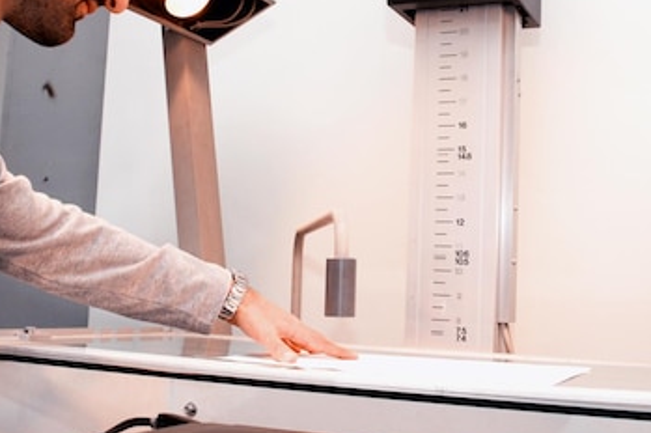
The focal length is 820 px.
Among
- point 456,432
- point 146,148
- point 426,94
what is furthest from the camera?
point 146,148

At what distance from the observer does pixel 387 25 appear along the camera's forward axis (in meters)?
1.71

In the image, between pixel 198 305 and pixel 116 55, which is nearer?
pixel 198 305

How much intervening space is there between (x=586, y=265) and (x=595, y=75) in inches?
13.9

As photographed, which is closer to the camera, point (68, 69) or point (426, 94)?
point (426, 94)

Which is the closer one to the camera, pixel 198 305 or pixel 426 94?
pixel 198 305

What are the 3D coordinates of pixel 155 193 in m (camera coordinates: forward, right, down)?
(2.03, -0.41, -0.06)

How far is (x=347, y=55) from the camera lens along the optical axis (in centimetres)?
175

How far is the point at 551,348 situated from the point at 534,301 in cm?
9

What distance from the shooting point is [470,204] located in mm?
1291

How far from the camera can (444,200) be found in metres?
1.31

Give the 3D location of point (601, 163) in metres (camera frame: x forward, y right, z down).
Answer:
(1.47, 0.51, -0.10)

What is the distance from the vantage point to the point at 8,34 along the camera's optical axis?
208 centimetres

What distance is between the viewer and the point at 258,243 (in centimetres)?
186

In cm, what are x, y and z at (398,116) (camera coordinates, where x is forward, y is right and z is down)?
(168, 15, -21)

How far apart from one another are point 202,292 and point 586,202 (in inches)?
30.6

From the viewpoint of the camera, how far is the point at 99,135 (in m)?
2.17

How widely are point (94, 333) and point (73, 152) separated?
3.11ft

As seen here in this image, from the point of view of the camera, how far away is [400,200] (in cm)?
167

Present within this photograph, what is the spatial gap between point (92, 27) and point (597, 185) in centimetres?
141

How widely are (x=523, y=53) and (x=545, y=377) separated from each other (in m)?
0.94

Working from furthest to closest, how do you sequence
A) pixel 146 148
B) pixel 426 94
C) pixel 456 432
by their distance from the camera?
pixel 146 148
pixel 426 94
pixel 456 432

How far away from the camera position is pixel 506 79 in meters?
1.30
